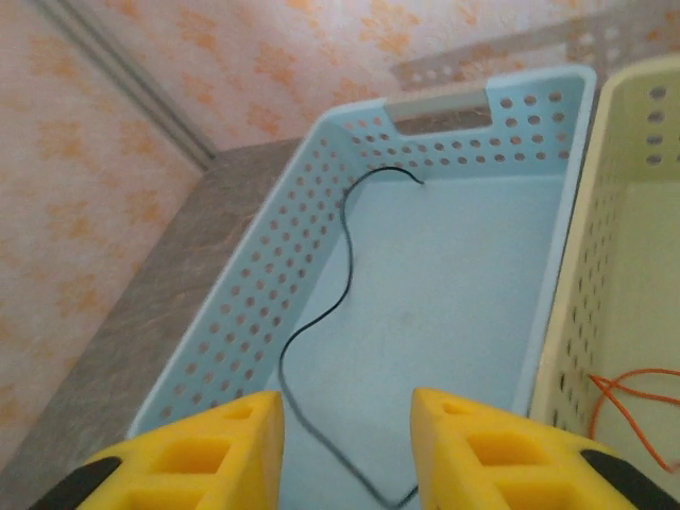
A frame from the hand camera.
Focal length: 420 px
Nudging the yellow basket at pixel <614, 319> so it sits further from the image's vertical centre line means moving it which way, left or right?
right
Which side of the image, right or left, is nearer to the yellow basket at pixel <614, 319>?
right
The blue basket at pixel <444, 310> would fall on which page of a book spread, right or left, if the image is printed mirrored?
left
